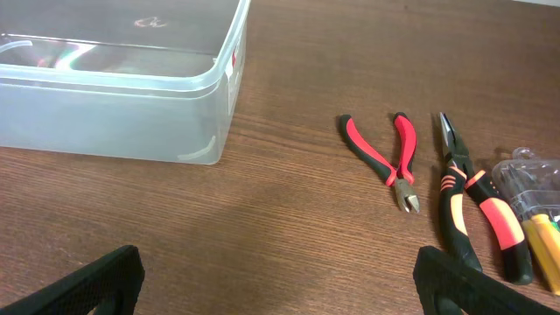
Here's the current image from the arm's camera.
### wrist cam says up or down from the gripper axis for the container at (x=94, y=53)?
Up

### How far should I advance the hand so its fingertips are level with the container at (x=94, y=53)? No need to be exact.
~28 cm

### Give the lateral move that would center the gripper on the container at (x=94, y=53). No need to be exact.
Left 22 cm

